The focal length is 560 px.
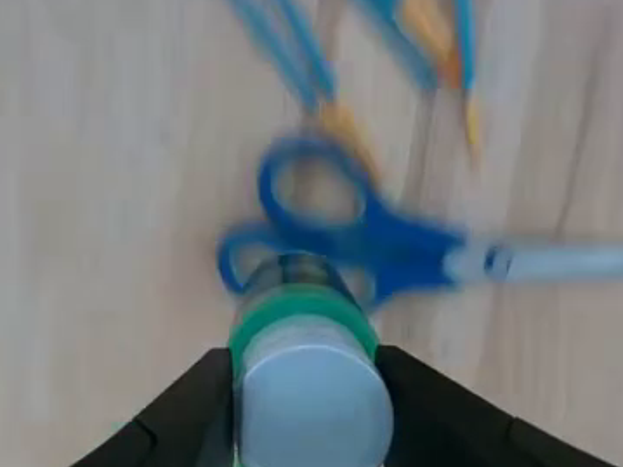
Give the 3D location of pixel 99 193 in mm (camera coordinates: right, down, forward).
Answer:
(-91, -17, 234)

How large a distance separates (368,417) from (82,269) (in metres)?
0.18

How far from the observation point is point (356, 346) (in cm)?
9.9

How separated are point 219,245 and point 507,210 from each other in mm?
127

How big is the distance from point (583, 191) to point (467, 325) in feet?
0.25

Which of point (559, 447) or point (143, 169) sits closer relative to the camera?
point (559, 447)

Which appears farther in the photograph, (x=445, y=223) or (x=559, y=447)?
(x=445, y=223)

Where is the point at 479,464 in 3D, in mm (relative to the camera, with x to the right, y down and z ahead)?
(19, 26, 65)

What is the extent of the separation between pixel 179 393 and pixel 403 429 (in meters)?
0.04

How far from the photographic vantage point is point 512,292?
26.0 centimetres

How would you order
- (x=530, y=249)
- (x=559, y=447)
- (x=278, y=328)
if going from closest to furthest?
(x=559, y=447)
(x=278, y=328)
(x=530, y=249)

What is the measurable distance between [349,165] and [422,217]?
3.9cm

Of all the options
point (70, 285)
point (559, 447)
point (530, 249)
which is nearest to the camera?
point (559, 447)

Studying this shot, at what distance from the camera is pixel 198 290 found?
9.54 inches

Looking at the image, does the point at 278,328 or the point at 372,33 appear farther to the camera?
the point at 372,33

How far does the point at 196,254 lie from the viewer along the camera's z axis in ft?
0.79

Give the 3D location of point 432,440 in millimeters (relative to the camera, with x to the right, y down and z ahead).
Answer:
(16, 28, 78)

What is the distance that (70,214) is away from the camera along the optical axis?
0.765 ft

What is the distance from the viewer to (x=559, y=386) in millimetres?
266

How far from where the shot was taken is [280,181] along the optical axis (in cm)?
24.3

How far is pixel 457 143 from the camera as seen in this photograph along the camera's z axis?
0.25m

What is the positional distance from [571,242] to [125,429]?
238mm

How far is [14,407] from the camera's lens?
235 mm
